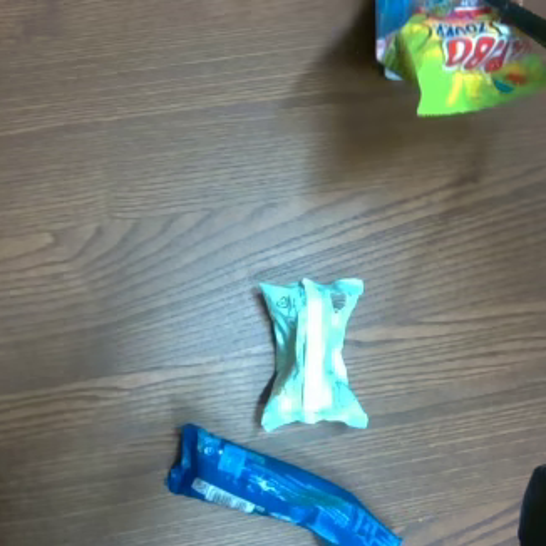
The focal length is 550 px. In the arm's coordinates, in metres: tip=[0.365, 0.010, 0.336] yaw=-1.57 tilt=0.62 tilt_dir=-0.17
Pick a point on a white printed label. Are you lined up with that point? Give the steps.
White printed label: at (215, 494)
Where the gripper would land if it went straight down: (172, 409)
Error right in the picture ~ 0.031 m
Error up in the picture ~ -0.061 m
Picture right, in the arm's axes = (cos(yaw), sin(yaw)) = (cos(-1.57), sin(-1.57)) = (0.001, -1.000)
Picture up, in the arm's axes = (-sin(yaw), cos(yaw)) = (1.000, 0.001)
Move = error right * picture right + error up * picture up = 0.031 * (0.001, -1.000) + (-0.061) * (1.000, 0.001) = (-0.061, -0.031) m
Goal = tip + move = (0.365, 0.010) + (-0.061, -0.031) = (0.304, -0.021) m
Distance to move = sqrt((-0.061)**2 + (-0.031)**2) = 0.068 m
Lined up (within 0.02 m)? 0.068 >= 0.02, so no
